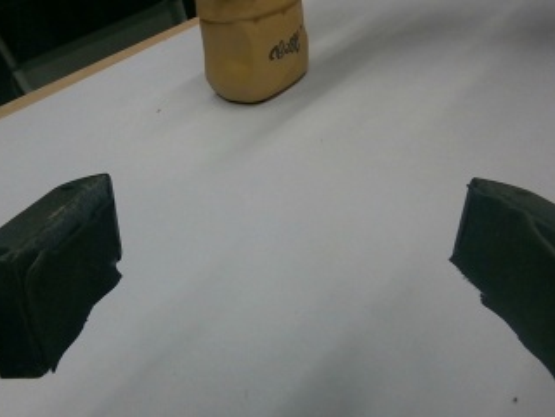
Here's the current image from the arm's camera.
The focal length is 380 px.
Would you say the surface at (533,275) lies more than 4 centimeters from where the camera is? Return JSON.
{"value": true}

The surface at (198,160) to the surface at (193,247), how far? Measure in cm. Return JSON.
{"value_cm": 7.6}

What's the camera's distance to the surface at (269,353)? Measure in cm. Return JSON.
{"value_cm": 14.3}

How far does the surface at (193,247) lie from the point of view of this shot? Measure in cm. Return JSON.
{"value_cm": 18.8}

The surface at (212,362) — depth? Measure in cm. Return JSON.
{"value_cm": 14.3}

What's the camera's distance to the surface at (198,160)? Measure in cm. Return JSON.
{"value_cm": 24.4}

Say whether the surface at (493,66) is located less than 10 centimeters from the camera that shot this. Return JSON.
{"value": false}

